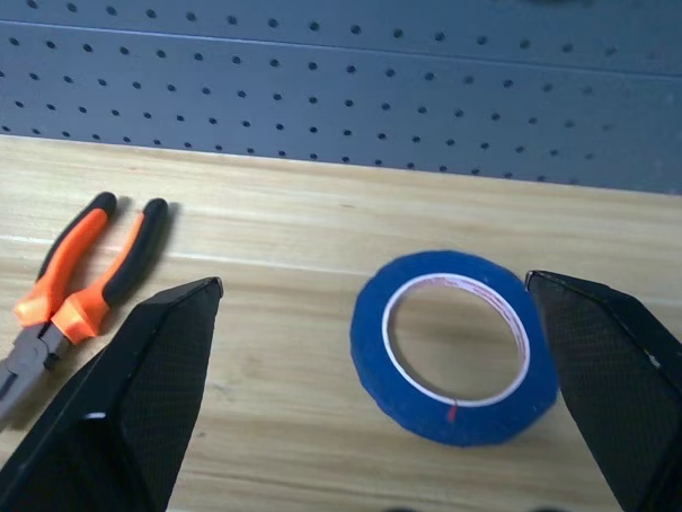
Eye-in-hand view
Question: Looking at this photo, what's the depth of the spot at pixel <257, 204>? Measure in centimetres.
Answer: 29.3 cm.

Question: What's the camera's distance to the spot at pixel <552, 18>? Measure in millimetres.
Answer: 234 mm.

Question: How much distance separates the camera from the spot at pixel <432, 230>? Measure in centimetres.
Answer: 28.8 cm.

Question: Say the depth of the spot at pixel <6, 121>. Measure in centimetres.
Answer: 31.5 cm.

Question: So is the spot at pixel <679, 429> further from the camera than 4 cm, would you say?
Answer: Yes.

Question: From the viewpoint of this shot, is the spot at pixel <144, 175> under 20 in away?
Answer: Yes.

